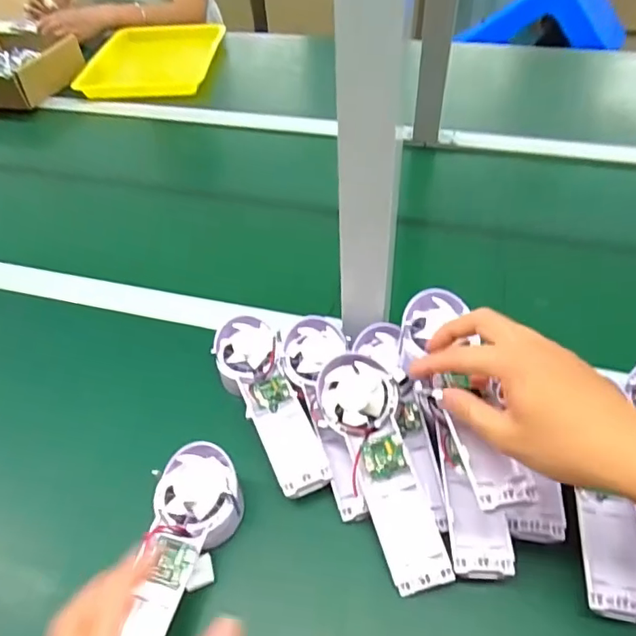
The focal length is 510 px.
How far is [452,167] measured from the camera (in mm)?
1299

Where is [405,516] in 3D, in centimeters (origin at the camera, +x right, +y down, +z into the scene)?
(6.6, 14.9, 38.2)

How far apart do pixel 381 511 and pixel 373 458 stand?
0.040 m

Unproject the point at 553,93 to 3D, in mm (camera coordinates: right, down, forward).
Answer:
(643, -614, 1389)

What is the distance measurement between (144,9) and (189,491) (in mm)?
1211

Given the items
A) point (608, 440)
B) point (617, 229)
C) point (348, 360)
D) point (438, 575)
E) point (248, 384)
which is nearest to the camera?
point (608, 440)

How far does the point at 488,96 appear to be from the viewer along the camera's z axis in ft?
4.875

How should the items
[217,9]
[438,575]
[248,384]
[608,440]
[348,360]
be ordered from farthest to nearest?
[217,9]
[248,384]
[348,360]
[438,575]
[608,440]

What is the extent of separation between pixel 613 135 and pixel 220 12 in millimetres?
1159

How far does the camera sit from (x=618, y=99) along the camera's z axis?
4.153 ft

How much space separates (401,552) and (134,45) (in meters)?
1.268

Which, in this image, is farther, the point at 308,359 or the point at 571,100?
the point at 571,100

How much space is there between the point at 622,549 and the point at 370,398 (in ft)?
0.670

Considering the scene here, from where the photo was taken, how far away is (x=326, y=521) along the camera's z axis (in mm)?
399

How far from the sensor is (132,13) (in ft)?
3.873

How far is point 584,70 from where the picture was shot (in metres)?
1.312

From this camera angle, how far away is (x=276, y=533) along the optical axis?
1.301 feet

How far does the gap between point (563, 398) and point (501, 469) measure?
88 millimetres

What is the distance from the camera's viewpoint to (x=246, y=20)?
157.3cm

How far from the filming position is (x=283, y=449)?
41.6 cm

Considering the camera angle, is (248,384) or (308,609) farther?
(248,384)

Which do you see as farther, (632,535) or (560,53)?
(560,53)

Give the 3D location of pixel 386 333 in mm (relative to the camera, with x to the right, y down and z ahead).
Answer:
(62, 14, 460)
